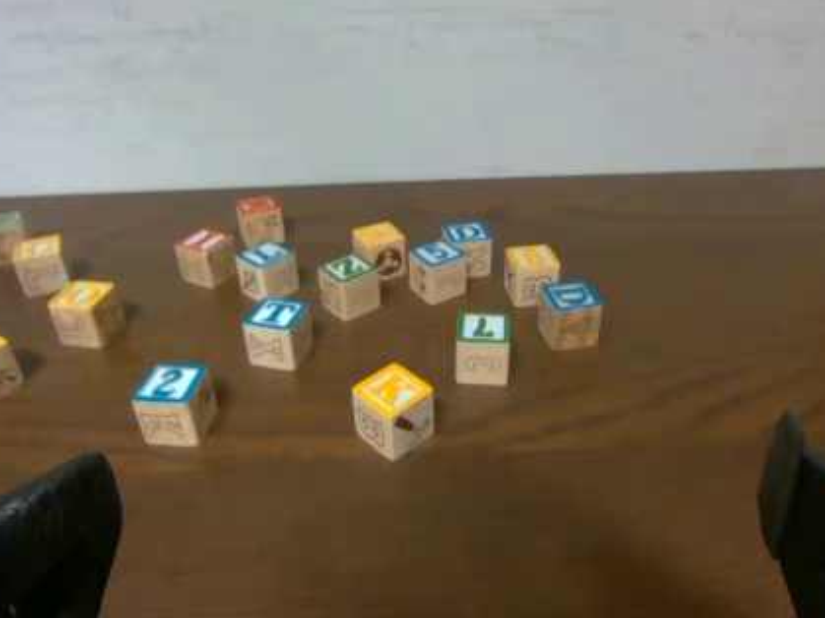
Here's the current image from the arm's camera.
If this photo were flipped top to bottom, would the plain yellow-faced cube near (x=530, y=270) appear to the left or right of the block near (x=394, y=420)?
(A) left
(B) right
(B)
Going straight to the plain yellow-faced cube near (x=530, y=270) from the block near (x=394, y=420), does the wrist move toward the image's right or left side?
(A) right
(B) left
(A)
